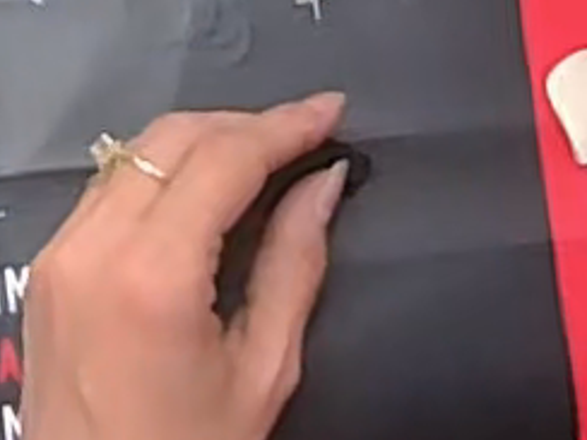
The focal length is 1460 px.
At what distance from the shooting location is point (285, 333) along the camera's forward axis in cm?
37.7

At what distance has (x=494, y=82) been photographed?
1.382 ft

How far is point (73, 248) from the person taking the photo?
13.97 inches

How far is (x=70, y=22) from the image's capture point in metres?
0.407

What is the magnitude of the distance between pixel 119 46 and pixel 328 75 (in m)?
0.060

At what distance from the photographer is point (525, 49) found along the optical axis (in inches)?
16.66

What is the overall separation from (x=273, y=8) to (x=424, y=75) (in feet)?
0.154

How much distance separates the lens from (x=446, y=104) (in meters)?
0.418

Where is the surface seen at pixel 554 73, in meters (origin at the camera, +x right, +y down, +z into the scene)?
(0.074, -0.042, 0.422)

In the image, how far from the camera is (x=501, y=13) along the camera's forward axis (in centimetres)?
42.3

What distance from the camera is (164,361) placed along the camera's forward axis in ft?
1.132

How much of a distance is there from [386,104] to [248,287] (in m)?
0.071

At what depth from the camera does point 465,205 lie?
0.418 meters

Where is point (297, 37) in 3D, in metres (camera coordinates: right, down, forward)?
(0.001, -0.052, 0.414)

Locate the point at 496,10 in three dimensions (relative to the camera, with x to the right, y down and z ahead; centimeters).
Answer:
(5.8, -6.0, 42.3)

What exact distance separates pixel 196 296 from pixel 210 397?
26 mm
